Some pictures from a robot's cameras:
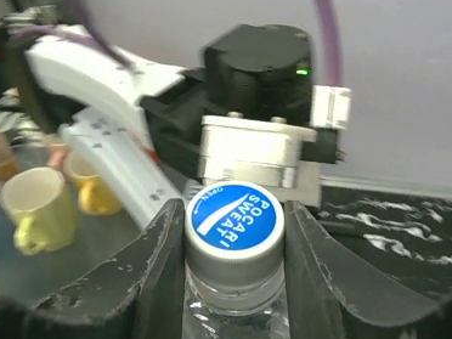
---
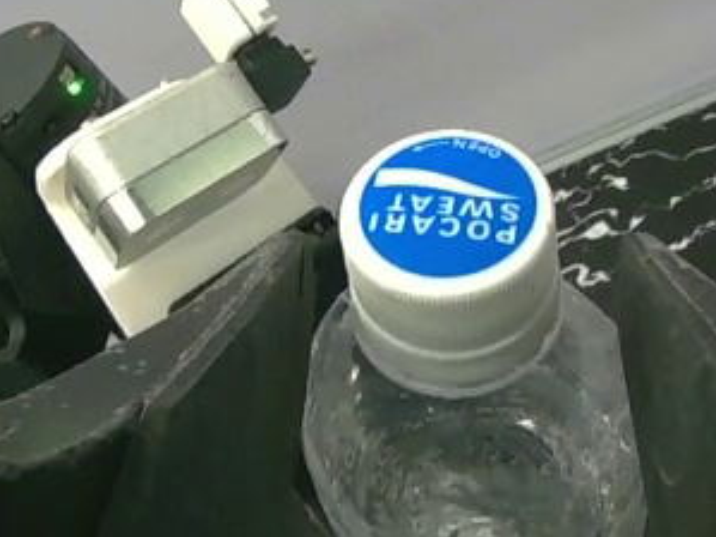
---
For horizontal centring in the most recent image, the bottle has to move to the left.
